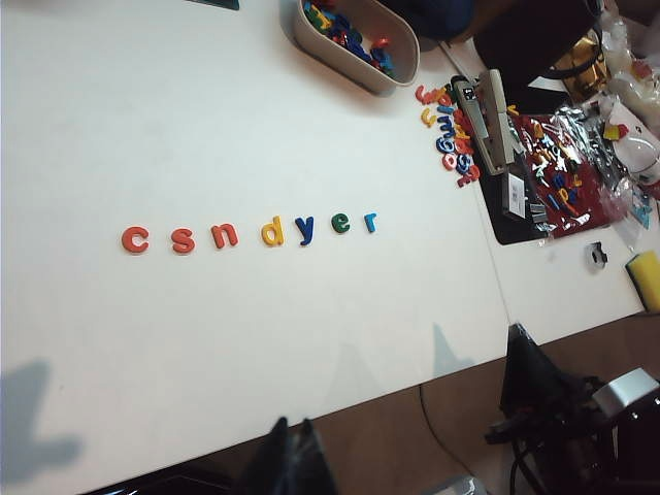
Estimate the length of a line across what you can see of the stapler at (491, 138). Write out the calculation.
Real size ≈ 14.8 cm
Edge pixels: (476, 83), (501, 172)
Size in pixels = sqrt((501 - 476)^2 + (172 - 83)^2) = 92 px
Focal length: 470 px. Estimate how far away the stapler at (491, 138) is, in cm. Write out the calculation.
Distance = focal length * real size / size in pixels = 470 * 14.8 / 92 = 75.6 cm
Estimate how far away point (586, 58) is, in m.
0.935
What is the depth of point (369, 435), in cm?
137.6
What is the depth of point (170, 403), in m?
0.415
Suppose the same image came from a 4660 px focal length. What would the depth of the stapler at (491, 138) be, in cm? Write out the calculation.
Distance = focal length * real size / size in pixels = 4660 * 14.8 / 92 = 749.7 cm
